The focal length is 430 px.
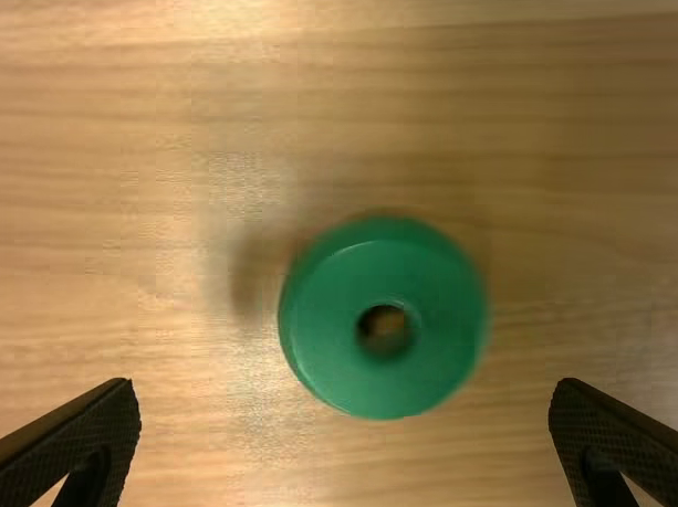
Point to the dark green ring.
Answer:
(383, 377)

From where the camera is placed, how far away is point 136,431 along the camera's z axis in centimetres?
8.0

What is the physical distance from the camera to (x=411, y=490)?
0.480 ft

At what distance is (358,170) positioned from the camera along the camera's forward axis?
0.121 meters

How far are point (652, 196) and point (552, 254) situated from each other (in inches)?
1.23

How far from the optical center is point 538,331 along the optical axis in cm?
13.2

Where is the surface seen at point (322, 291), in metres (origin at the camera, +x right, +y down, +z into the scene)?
(-0.004, 0.009, 0.110)

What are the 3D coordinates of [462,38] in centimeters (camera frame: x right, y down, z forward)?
(3.2, -5.6, 11.2)

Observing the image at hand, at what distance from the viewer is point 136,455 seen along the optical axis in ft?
0.477

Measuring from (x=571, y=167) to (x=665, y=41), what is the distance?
0.038 m

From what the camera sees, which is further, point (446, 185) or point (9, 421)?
point (9, 421)

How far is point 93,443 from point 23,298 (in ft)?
0.297

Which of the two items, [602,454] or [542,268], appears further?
[542,268]

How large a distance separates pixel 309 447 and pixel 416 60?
0.123m

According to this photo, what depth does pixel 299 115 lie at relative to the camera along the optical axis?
0.118 meters

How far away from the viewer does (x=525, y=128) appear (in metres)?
0.118

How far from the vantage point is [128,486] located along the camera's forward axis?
14.8cm
